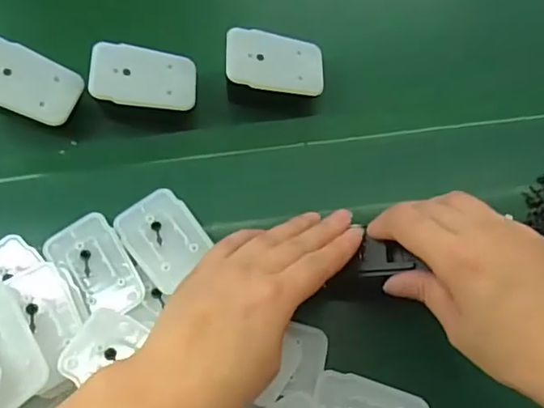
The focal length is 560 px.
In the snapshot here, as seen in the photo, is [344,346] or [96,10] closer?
[344,346]

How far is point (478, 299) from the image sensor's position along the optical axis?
10.15 inches

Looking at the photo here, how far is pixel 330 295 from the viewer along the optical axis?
1.292ft

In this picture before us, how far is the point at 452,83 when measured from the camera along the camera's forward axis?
70.20 inches

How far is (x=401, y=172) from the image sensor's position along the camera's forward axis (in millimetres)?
777

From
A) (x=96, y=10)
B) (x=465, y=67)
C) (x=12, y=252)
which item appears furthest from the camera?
(x=465, y=67)

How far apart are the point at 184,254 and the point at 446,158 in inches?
19.72

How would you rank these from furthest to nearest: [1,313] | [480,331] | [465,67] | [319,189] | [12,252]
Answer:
[465,67]
[319,189]
[12,252]
[1,313]
[480,331]

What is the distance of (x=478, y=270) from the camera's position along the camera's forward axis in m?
0.26

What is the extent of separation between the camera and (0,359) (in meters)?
0.31

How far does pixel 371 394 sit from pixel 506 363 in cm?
10.0

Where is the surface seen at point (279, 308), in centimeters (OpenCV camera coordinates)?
(0.4, 5.2, 27.6)

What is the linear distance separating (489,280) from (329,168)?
558mm

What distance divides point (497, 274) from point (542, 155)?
45.8cm

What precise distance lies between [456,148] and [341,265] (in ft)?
1.58

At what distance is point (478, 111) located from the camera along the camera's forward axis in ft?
5.69

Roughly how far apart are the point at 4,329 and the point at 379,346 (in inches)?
9.13

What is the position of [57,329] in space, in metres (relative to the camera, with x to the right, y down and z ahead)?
(-0.124, 0.072, 0.321)

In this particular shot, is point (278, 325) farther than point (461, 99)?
No

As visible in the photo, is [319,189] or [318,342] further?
[319,189]

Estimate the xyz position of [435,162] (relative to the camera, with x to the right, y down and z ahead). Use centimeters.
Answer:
(22.0, -5.6, 75.3)

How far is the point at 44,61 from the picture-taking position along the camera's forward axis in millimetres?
372

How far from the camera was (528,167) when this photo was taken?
2.206 feet
